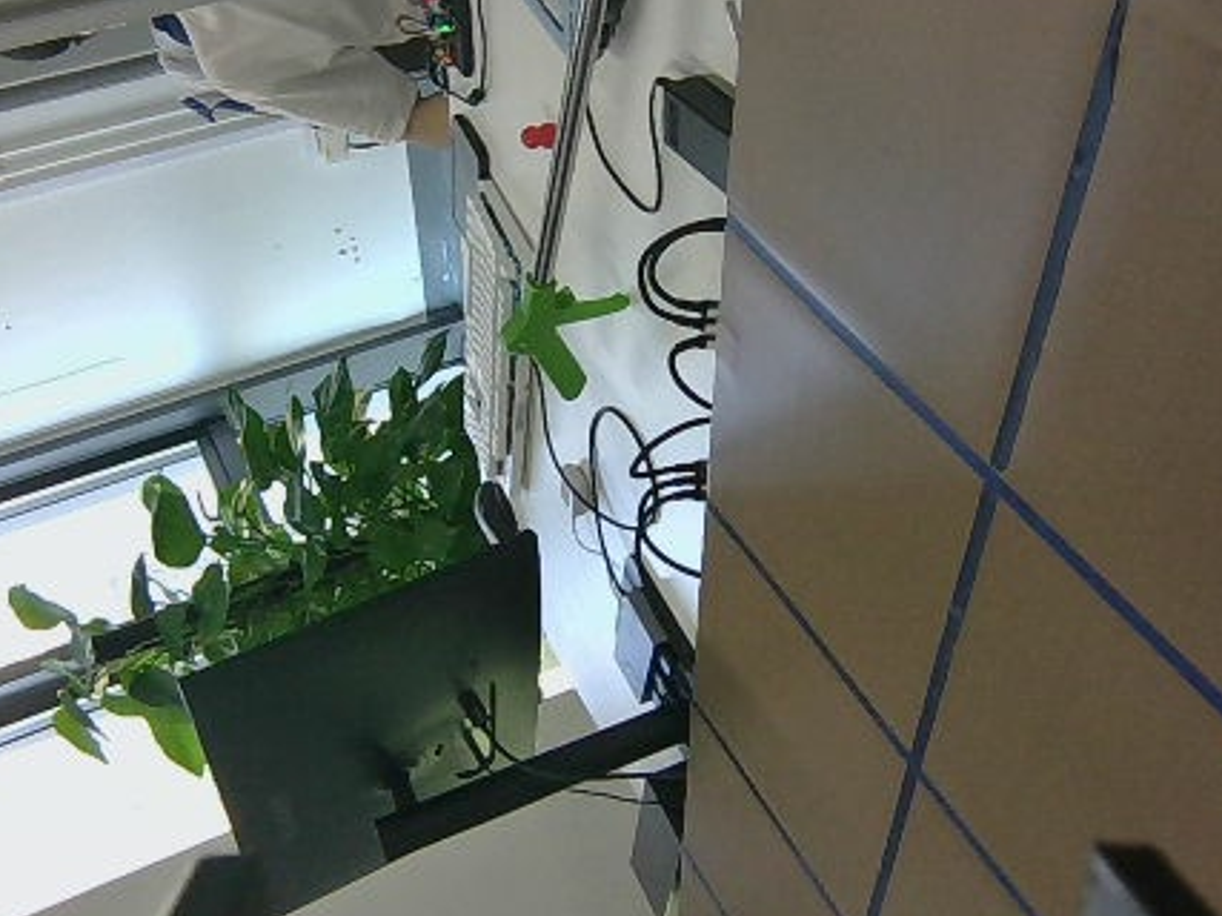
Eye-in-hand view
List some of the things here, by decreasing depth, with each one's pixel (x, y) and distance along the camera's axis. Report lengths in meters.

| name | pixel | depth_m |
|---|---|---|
| white keyboard | [493, 270] | 1.366 |
| black power adapter | [653, 654] | 1.305 |
| black computer monitor | [313, 737] | 1.158 |
| green plastic object | [533, 330] | 1.109 |
| black cable | [679, 482] | 1.035 |
| black cable | [699, 316] | 0.921 |
| black power adapter | [696, 113] | 0.864 |

